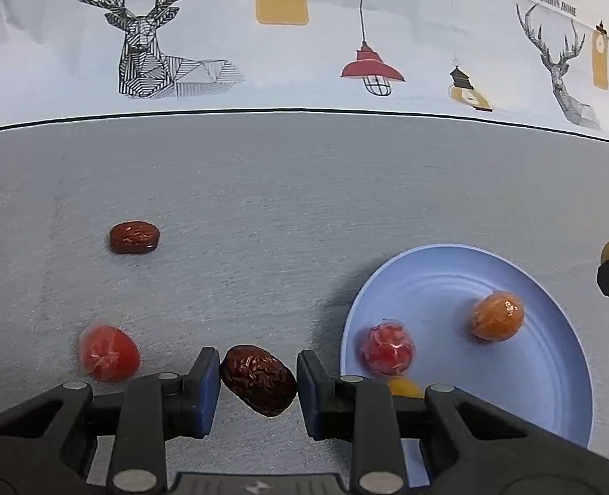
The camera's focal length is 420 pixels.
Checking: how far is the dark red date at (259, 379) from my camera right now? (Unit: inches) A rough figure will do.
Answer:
6 in or so.
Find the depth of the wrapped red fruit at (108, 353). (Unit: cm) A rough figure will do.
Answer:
Approximately 20 cm.
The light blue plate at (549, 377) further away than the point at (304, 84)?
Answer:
no
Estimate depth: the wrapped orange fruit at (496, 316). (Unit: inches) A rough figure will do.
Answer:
About 11 in.
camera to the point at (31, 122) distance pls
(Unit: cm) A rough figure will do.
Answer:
Depth: 32 cm.
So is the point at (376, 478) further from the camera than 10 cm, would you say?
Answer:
no
